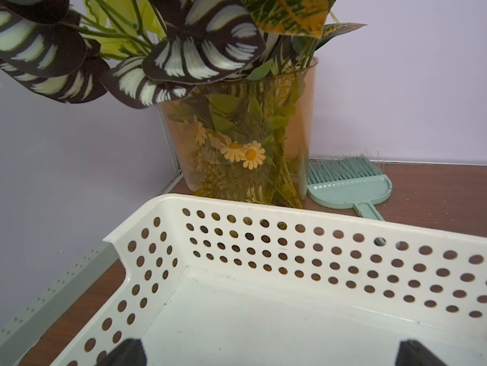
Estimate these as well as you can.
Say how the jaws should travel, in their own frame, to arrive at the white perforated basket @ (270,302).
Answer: 0.1 cm to the right, 9.7 cm down, 10.5 cm forward.
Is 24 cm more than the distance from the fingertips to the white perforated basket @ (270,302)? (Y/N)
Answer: Y.
